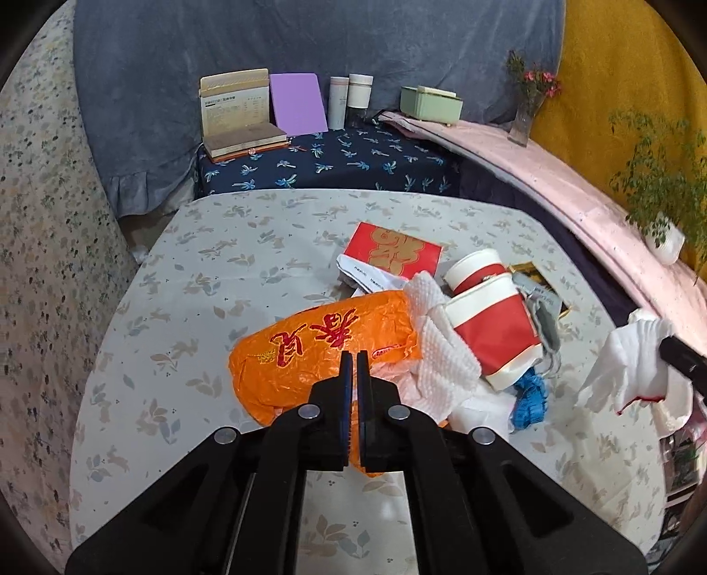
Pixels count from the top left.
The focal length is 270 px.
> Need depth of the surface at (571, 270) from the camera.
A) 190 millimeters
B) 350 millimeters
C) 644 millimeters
B
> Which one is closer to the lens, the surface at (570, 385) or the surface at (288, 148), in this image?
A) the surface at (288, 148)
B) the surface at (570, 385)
B
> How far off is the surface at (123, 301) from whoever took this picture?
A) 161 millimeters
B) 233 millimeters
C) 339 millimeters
B
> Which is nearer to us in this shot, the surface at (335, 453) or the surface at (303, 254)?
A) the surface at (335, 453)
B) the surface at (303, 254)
A
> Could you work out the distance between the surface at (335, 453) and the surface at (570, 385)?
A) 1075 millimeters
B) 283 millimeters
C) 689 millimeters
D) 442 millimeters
B
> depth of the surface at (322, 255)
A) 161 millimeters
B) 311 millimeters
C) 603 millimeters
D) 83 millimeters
B
